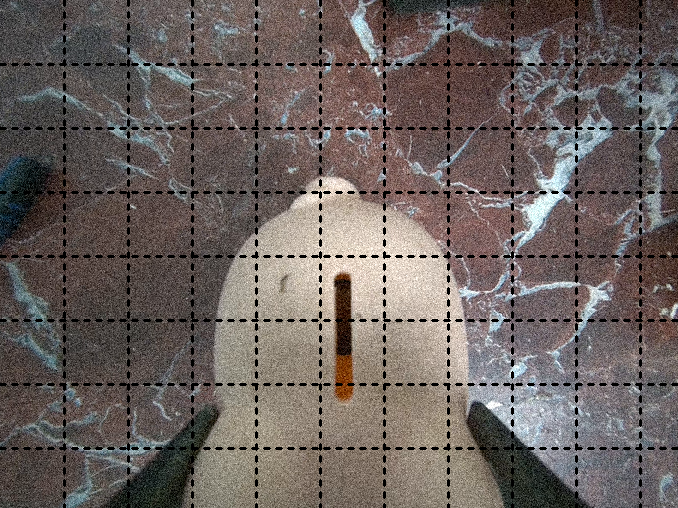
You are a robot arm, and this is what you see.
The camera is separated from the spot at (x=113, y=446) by 6.5 inches.
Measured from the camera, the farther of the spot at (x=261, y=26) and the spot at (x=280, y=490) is the spot at (x=261, y=26).
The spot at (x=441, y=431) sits 2.9 inches from the camera.
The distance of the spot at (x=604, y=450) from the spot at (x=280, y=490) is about 8.9 inches.
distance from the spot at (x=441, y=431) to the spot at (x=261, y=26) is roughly 9.3 inches
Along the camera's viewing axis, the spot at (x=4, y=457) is 6.4 inches out.
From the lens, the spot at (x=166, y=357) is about 6.8 inches away.
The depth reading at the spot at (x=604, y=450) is 7.1 inches.
